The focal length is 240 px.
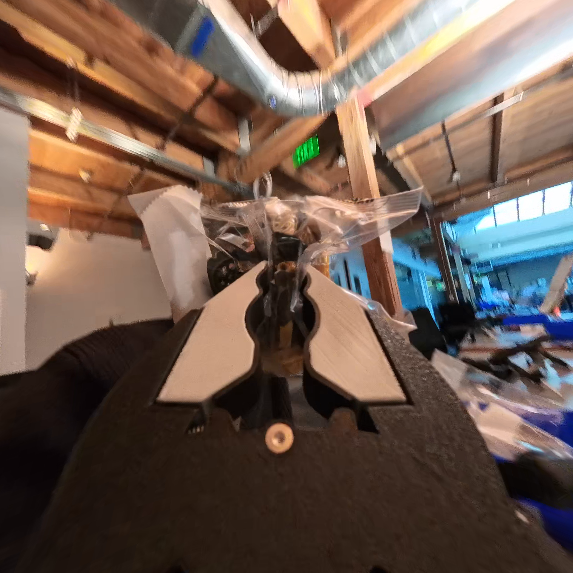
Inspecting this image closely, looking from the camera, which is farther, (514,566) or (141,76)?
(141,76)

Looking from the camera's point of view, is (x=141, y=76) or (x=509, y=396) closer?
(x=509, y=396)

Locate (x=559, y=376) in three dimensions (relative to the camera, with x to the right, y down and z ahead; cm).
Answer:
(103.0, 33.9, 90.8)

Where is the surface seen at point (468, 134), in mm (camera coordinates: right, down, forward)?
(2711, -2262, 3583)

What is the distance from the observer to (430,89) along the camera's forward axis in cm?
190.5

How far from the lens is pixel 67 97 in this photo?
84.74 inches

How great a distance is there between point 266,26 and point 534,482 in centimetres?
286.9

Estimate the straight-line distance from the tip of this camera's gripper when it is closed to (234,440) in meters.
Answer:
0.112

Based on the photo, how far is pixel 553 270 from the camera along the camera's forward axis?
480.1cm

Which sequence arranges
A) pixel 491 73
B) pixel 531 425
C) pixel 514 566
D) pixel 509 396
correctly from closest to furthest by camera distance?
pixel 514 566, pixel 531 425, pixel 509 396, pixel 491 73

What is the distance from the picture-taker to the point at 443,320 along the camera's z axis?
419.9 cm

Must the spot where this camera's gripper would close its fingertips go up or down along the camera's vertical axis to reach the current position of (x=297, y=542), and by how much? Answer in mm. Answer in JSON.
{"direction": "down", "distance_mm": 56}

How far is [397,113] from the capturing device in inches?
81.09

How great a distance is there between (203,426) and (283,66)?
10.060ft

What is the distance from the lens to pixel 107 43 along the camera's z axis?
176.9cm

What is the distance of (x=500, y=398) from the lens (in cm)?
48.8

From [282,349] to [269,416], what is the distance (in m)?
0.297

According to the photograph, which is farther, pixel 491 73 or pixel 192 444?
pixel 491 73

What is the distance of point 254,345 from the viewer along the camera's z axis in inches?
3.13

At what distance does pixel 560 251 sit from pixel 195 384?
721.9 centimetres

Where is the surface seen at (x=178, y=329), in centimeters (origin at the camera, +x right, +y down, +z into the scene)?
(-3.9, 1.5, 8.6)

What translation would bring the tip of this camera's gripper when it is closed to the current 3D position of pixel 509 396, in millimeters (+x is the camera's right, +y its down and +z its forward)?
(446, 234, 328)

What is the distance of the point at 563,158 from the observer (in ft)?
13.942

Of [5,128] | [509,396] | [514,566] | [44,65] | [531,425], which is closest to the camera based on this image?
[514,566]

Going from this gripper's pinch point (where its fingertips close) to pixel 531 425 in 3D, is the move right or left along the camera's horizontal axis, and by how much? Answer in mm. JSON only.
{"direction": "right", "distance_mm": 444}

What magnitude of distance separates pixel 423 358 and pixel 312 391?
0.120 feet

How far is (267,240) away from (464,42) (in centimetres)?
271.8
